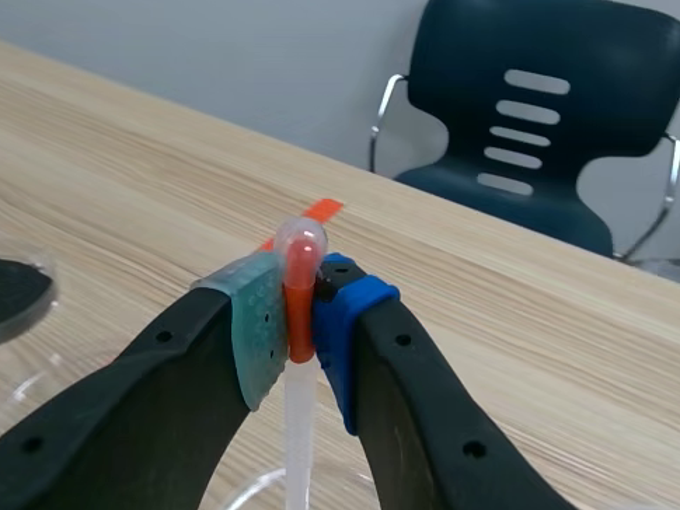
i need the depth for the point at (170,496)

About 8.2 cm.

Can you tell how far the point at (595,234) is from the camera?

I'd say 99.4 cm.

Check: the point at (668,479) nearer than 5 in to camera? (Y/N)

N.

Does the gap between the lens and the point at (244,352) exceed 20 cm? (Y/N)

N.

